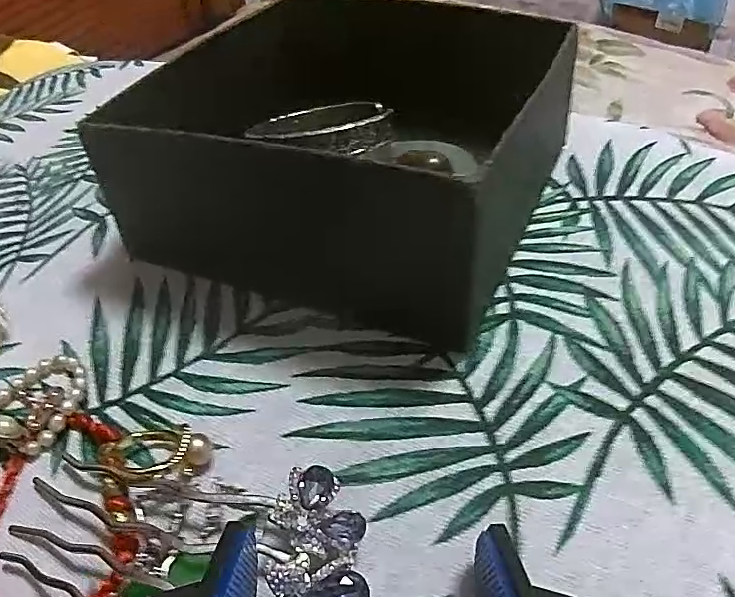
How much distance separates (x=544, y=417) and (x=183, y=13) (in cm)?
134.4

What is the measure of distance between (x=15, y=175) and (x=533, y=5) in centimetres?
195.1

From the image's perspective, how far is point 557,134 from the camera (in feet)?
0.696

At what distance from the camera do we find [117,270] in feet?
0.682

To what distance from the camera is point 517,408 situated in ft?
0.501

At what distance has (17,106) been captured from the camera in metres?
0.355

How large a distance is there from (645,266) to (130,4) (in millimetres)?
1210

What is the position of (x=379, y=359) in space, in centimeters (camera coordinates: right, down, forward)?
(0.3, 1.7, 16.8)

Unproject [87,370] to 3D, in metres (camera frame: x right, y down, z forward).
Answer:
(-0.086, 0.020, 0.174)

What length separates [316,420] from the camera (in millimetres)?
154

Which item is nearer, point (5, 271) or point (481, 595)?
point (481, 595)

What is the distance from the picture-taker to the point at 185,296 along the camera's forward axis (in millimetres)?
194

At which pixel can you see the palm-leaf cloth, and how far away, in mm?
(669, 417), 146 mm

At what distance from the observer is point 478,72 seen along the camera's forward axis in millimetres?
230

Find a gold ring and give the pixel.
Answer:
[156,451]

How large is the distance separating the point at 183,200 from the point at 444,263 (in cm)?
7.9

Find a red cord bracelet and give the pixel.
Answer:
[11,546]

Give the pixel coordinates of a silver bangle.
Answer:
(330, 123)

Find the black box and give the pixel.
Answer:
(330,197)

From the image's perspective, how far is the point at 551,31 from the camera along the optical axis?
20.7cm

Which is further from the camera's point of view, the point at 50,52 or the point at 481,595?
the point at 50,52

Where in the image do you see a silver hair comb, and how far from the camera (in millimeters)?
[81, 546], 129 millimeters
